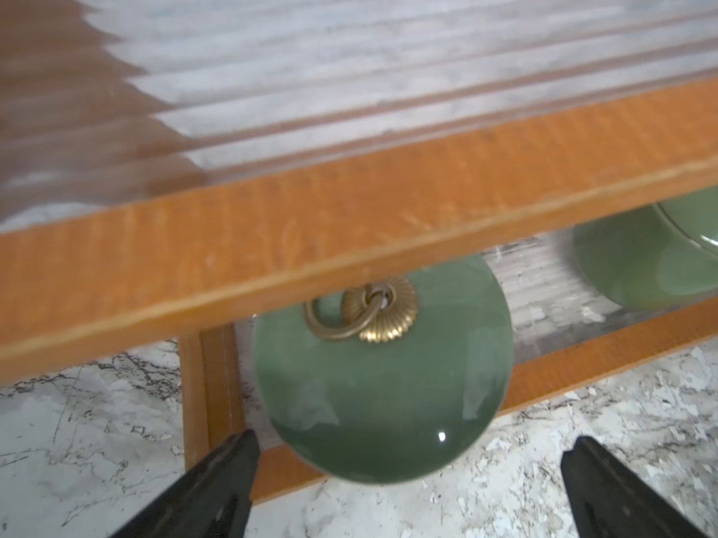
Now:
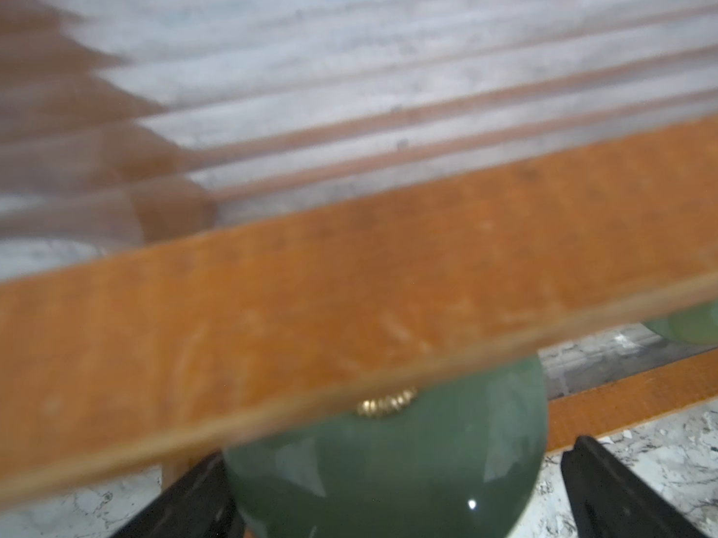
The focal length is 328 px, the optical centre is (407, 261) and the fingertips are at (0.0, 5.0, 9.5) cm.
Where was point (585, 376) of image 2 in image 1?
[555, 341]
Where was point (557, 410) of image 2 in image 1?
[530, 368]
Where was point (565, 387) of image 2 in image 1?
[538, 351]
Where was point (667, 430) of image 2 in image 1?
[625, 387]
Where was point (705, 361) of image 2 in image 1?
[655, 324]
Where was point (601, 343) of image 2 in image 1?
[569, 314]
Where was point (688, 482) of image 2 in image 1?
[643, 429]
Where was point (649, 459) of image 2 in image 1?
[610, 412]
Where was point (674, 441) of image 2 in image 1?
[632, 396]
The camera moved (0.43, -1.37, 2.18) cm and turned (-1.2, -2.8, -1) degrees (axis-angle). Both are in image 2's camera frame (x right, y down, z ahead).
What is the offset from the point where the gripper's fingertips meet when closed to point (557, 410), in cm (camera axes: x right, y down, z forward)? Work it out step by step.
In image 1: (530, 368)
Lens distortion: small
With the camera's turn undone = (530, 368) rotated by (1.2, 2.8, 1) degrees = (546, 365)
Disparity in y = 365 - 410 = -45 px
Pixels from centre = 365 - 261 = 104 px
Depth = (focal length * move down - pixels from centre * move ahead) / disparity = (328 * (-1.37) - 104 * 2.18) / (-45) = (-449.36 - 226.72) / (-45) = -676.08 / (-45) = 15.0 cm
Right of the camera ~ 6.9 cm
Down from the camera ~ 6.4 cm
Offset = (right, down, depth) - fingertips = (6.9, 6.4, 15.0) - (0.0, 5.0, 9.5) = (6.9, 1.4, 5.5) cm
If I closed now, would that point be between the fingertips? no
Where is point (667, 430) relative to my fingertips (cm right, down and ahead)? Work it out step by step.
In image 1: (625, 387)
Lens distortion: small
With the camera's turn undone = (625, 387) rotated by (1.2, 2.8, 1) degrees = (645, 387)
Disparity in y = 387 - 430 = -43 px
Pixels from centre = 387 - 261 = 126 px
Depth = (focal length * move down - pixels from centre * move ahead) / disparity = (328 * (-1.37) - 126 * 2.18) / (-43) = (-449.36 - 274.68) / (-43) = -724.04 / (-43) = 16.8 cm
Right of the camera ~ 13.3 cm
Down from the camera ~ 8.1 cm
Offset = (right, down, depth) - fingertips = (13.3, 8.1, 16.8) - (0.0, 5.0, 9.5) = (13.3, 3.1, 7.3) cm
If I closed now, would that point be between the fingertips? no
